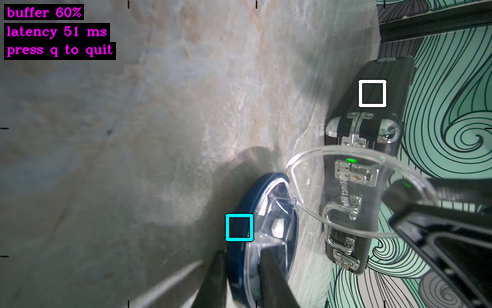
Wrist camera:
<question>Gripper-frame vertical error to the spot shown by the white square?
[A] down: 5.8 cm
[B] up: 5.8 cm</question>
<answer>[B]</answer>
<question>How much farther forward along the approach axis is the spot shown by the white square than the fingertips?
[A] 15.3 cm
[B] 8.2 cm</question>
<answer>[A]</answer>
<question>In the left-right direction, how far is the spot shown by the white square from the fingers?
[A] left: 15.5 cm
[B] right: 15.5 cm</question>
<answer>[B]</answer>
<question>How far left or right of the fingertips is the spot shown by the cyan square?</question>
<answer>left: 0.2 cm</answer>
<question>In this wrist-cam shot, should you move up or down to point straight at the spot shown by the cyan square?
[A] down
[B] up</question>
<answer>[B]</answer>
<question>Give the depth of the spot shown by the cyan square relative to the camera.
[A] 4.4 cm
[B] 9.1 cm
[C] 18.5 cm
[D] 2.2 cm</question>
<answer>[B]</answer>
